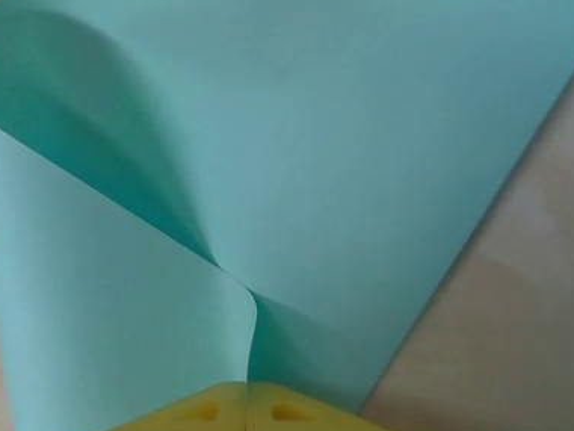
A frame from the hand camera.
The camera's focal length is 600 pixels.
- depth of point x=423, y=353 (cm): 9
- depth of point x=467, y=399 (cm): 8
- depth of point x=452, y=381 (cm): 9
- depth of point x=27, y=50 (cm): 11
- depth of point x=153, y=279 (cm): 10
- depth of point x=203, y=177 (cm): 10
- viewer distance to point x=133, y=336 (cm): 10
